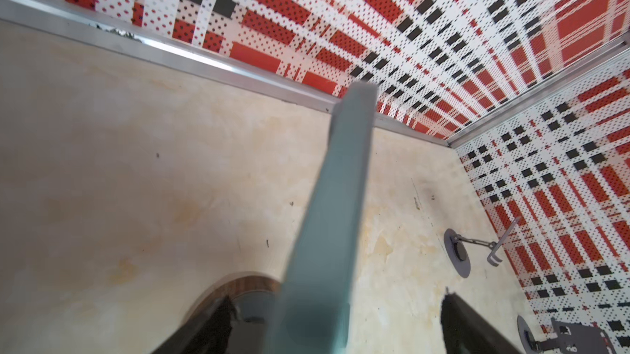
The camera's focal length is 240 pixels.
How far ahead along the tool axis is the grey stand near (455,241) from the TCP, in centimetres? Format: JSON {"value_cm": 28.9}
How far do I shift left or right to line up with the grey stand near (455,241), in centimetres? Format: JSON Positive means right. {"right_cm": 23.1}
